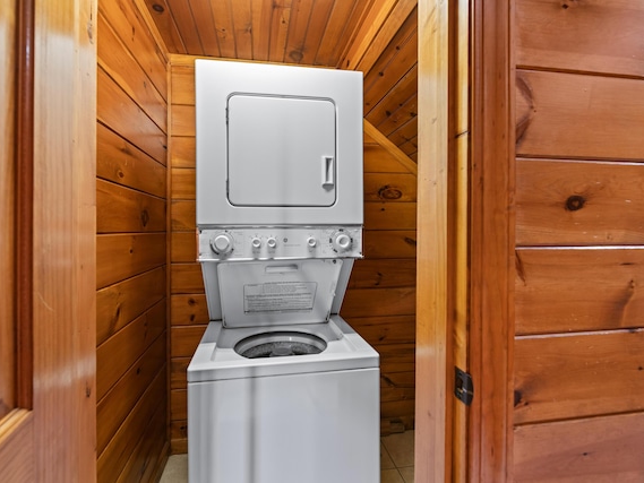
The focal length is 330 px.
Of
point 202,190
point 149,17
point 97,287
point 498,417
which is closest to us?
point 498,417

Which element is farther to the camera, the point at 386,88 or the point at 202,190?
the point at 386,88

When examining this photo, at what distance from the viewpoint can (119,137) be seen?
51.7 inches

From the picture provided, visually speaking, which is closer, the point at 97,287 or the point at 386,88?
the point at 97,287

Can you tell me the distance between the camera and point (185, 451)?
1.97 metres

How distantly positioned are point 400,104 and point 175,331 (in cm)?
195

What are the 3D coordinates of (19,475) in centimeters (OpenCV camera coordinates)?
(-37, 29, 39)

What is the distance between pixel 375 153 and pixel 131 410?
1.94 meters

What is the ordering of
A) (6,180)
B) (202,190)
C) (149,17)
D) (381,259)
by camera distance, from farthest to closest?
(381,259)
(149,17)
(202,190)
(6,180)

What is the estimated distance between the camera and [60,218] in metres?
0.47

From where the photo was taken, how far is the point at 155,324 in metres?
1.78

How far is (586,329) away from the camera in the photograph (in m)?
0.70

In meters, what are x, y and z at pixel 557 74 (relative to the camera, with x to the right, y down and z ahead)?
(0.46, -0.33, 0.67)

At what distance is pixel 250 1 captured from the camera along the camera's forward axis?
4.99 feet

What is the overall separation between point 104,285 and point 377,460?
1261 millimetres

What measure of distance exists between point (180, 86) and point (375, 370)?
196cm

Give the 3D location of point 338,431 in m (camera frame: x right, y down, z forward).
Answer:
(0.06, 0.74, 1.28)

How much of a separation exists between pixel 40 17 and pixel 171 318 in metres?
1.84

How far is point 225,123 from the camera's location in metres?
1.39

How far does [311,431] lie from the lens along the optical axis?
1250 mm

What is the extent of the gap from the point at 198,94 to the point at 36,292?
47.0 inches

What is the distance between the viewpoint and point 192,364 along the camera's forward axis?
3.95 ft

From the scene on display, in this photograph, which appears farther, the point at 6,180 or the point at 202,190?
the point at 202,190
